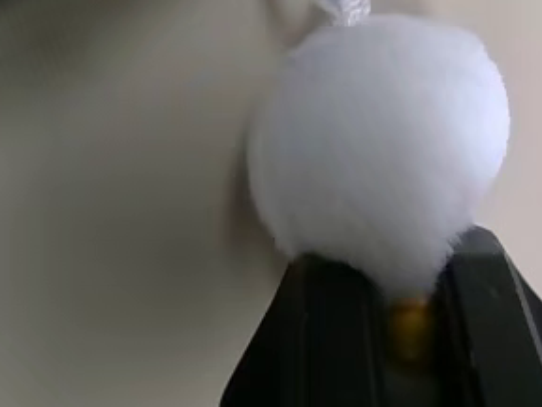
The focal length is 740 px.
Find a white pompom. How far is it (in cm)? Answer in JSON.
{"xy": [382, 125], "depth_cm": 7.7}
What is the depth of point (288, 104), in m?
0.08
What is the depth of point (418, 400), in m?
0.07
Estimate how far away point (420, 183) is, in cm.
7.6
